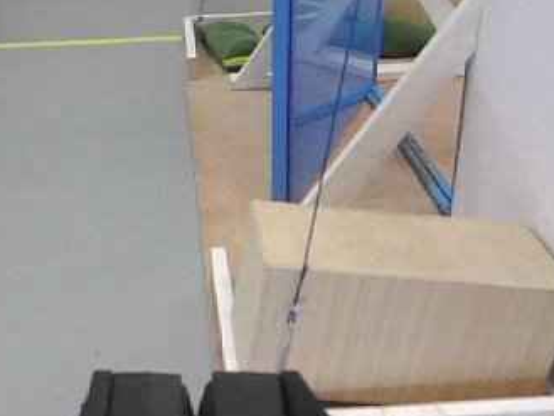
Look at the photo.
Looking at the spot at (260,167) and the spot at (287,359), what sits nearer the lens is the spot at (287,359).
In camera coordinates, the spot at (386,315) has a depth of 129 cm.
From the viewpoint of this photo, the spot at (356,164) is 180 cm away.
